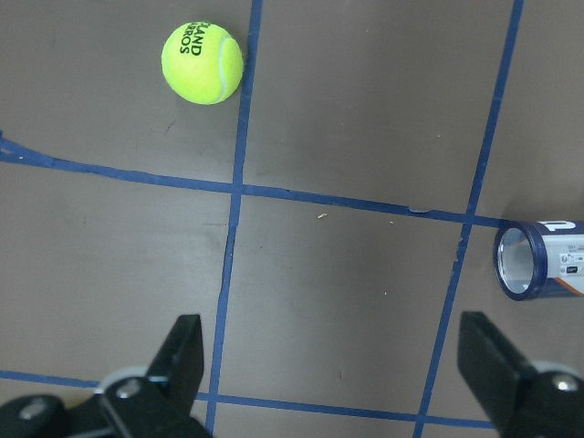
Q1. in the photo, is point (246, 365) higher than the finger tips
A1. no

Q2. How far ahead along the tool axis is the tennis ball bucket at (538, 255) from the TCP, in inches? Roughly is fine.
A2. 9

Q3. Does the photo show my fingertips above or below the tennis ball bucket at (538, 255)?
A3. below

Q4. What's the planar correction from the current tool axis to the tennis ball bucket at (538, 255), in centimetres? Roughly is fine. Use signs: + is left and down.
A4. -20, 4

